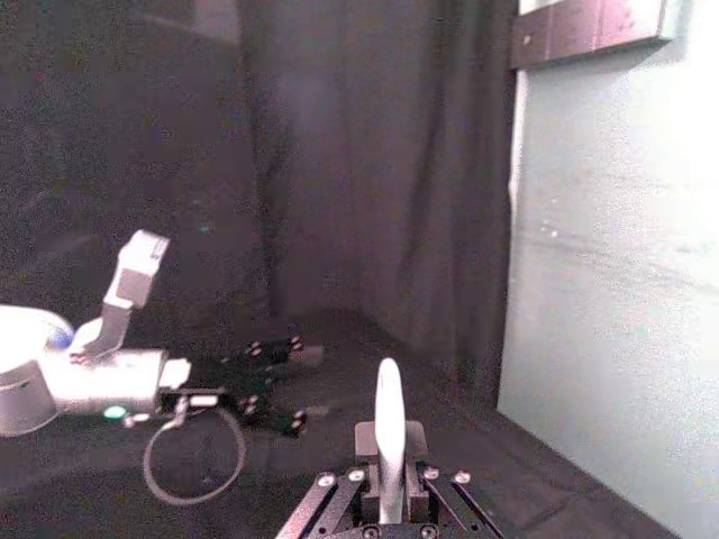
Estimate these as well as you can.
Seen from the camera, point x=233, y=98 lies at a depth of 71cm.
Seen from the camera, point x=471, y=133 lies at a depth of 80cm.
Seen from the camera, point x=242, y=17 lies at a depth of 69cm.
Seen from the camera, point x=573, y=157 lies at a depth of 75cm.
Seen from the camera, point x=299, y=219 lies at a depth of 80cm.
